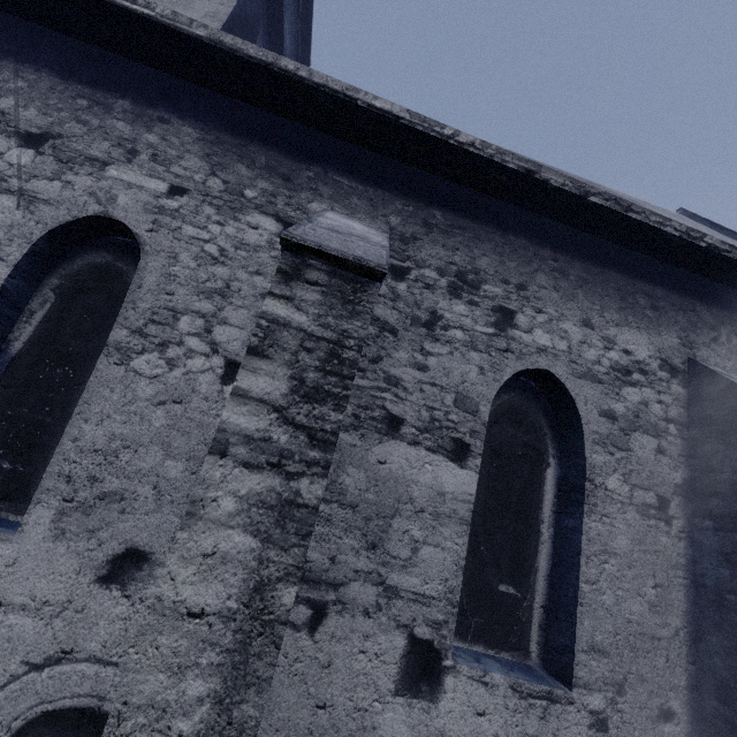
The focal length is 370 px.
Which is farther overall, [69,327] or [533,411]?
[533,411]

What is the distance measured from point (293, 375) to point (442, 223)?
9.17 feet

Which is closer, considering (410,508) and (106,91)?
(410,508)

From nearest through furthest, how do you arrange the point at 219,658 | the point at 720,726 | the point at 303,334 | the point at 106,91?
the point at 219,658, the point at 303,334, the point at 720,726, the point at 106,91

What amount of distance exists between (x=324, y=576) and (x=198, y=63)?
4.81 meters

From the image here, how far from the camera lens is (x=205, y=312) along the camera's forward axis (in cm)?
327

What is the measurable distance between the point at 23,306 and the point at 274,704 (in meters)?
3.86

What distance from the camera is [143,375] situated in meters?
3.04

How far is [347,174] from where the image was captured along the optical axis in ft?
12.9

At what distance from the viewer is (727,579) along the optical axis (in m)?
3.20

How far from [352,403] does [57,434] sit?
251cm

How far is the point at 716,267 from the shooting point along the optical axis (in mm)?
4250

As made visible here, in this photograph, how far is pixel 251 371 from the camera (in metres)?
2.03

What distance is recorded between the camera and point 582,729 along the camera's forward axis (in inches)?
116

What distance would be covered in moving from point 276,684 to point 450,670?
1.33m

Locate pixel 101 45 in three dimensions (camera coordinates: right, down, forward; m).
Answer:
(-2.70, -3.27, 3.73)

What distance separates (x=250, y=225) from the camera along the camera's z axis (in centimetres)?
357

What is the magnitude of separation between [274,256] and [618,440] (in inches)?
152

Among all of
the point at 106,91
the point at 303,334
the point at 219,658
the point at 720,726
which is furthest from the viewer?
the point at 106,91

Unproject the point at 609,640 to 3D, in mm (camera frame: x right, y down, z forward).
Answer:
(2077, 2344, 3172)

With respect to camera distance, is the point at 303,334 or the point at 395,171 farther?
the point at 395,171

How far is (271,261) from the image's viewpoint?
3.51 meters

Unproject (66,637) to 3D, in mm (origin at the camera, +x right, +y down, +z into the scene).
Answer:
(-2064, 1836, 2516)
